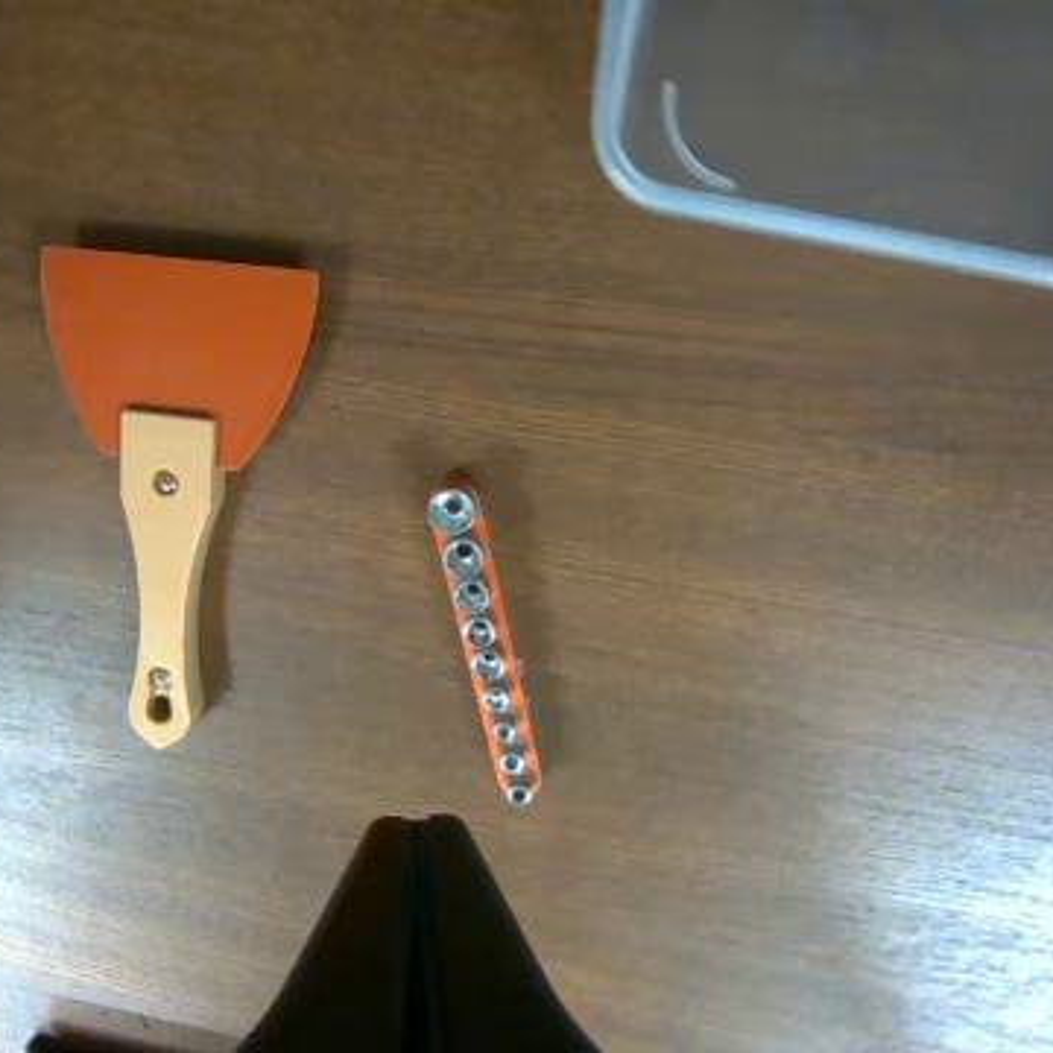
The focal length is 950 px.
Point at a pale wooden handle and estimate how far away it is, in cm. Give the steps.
Pixel: (168, 443)
Edge pixels: (171, 416), (171, 744)
Size in the image = 744 − 416 = 328 px
True size ≈ 12.5 cm
Depth = focal length × true size / size in the image = 950 × 12.5 / 328 = 36.2 cm
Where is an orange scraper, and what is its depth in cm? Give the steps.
Pixel: (179, 334)
Edge pixels: (137, 730), (181, 261)
Size in the image = √((181 − 137)² + (730 − 261)²) = 471 px
True size ≈ 17.4 cm
Depth = focal length × true size / size in the image = 950 × 17.4 / 471 = 35.1 cm
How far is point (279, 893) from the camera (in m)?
0.390
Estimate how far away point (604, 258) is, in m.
0.314
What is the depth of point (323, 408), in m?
0.339
